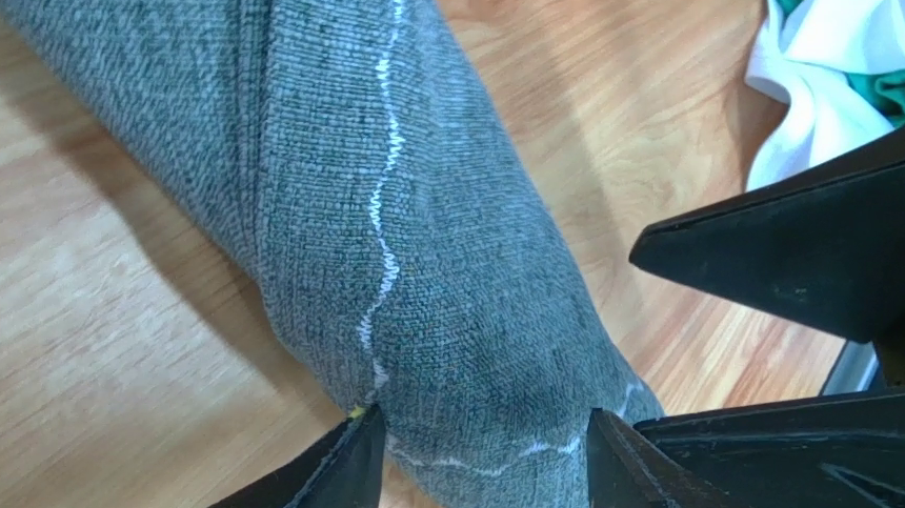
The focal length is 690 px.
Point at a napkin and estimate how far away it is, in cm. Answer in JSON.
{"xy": [437, 273], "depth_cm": 13.4}
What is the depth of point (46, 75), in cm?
12.1
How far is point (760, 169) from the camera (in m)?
0.311
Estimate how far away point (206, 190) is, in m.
0.121
